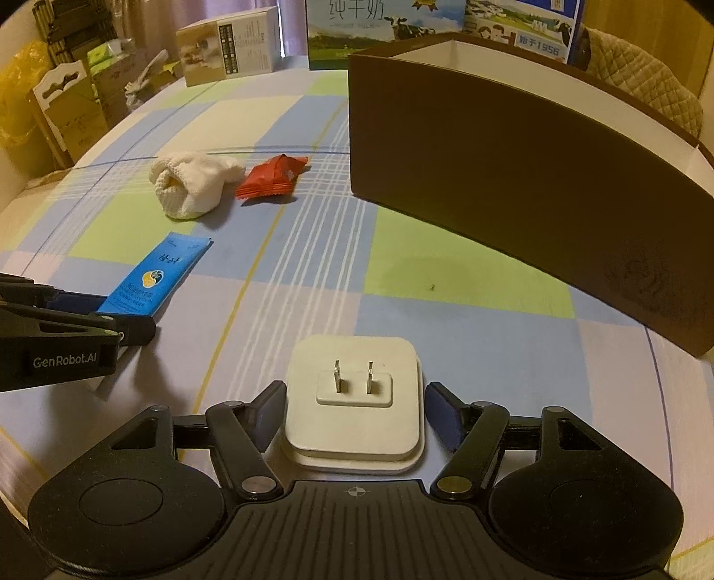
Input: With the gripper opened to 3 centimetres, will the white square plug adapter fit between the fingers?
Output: no
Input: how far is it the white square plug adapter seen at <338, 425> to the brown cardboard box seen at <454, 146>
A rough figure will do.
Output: 17 centimetres
